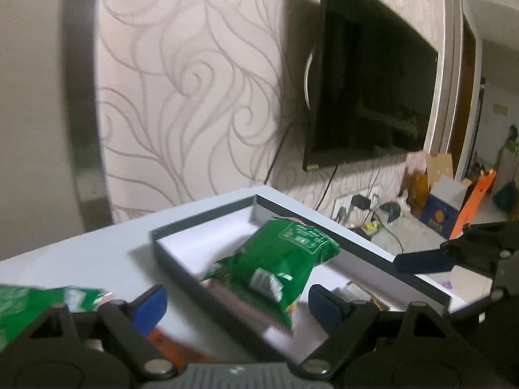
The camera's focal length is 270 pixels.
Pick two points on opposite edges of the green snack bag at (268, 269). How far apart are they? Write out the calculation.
Real size ≈ 9.3 cm
Opposite edges: (246, 304), (299, 221)
Size in the image = √((299 - 246)² + (304 - 221)²) = 98 px
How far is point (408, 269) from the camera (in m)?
0.17
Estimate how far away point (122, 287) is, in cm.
26.6
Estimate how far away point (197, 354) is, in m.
0.19
